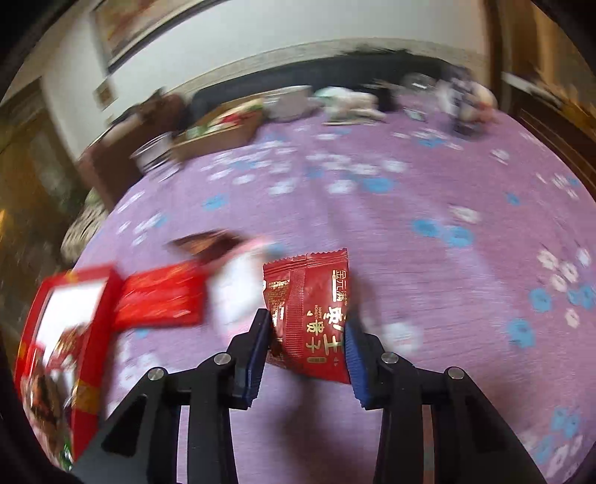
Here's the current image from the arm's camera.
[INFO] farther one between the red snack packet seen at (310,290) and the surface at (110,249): The surface at (110,249).
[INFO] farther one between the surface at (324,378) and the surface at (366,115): The surface at (366,115).
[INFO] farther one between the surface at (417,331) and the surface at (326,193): The surface at (326,193).
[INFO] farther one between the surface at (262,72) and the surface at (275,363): The surface at (262,72).
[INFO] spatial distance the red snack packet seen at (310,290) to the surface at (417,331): 68 millimeters.
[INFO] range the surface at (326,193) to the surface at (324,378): 160 millimeters.
